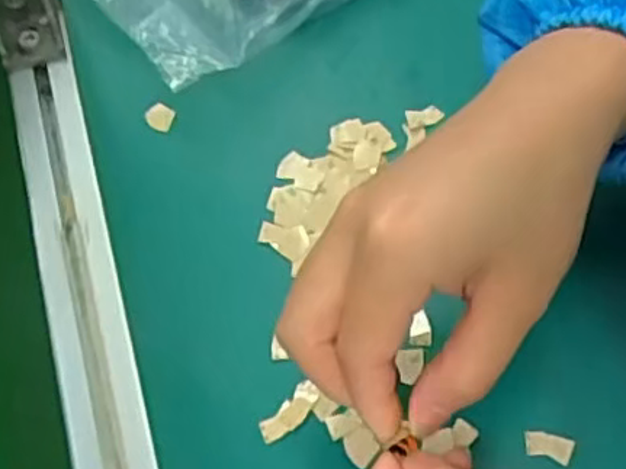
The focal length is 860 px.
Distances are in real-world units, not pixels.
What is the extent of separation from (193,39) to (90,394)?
0.622ft

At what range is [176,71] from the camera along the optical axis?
444 mm

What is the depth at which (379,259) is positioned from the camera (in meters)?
0.266

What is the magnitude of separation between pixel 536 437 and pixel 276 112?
0.226 metres

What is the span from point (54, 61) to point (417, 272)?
1.045 ft

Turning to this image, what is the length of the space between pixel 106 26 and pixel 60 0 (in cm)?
4.4

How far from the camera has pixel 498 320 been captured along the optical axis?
28.2cm

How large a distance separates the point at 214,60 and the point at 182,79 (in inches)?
0.78

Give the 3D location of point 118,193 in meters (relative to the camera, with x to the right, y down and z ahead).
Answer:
(-0.103, -0.022, 0.459)

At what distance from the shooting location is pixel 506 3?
0.347 metres

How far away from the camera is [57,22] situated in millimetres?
498

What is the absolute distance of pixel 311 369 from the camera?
0.304m

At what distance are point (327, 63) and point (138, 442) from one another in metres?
0.228

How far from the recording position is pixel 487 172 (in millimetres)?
273

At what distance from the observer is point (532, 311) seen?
28.3 centimetres

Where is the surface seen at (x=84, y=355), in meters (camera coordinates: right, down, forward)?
(-0.109, 0.058, 0.421)

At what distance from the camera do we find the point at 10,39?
0.494 m

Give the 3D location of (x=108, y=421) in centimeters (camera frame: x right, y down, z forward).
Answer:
(-9.5, 8.7, 40.6)
